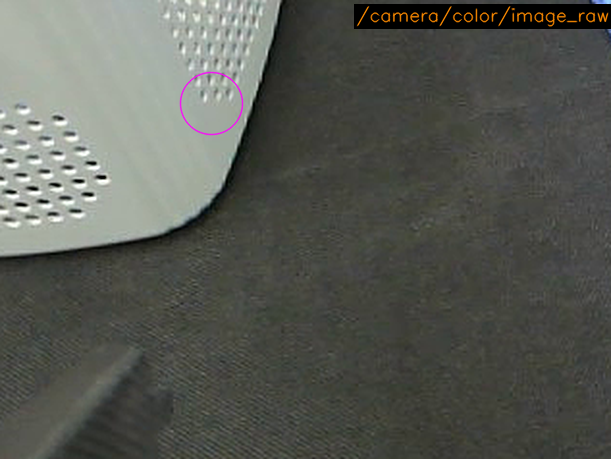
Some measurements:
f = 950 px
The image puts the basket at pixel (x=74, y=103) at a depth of 38.4 cm.
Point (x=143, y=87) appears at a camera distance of 39.3 cm.
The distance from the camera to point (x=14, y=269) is 48.0 cm.
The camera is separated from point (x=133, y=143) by 41.0 cm.
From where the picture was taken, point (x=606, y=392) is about 37.0 cm away.
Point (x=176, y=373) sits 42.4 cm from the camera.
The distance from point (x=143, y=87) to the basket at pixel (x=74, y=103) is 2.7 cm.
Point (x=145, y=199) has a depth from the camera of 43.7 cm.
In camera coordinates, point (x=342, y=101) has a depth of 49.5 cm.
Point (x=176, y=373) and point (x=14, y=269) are 10.9 cm apart.
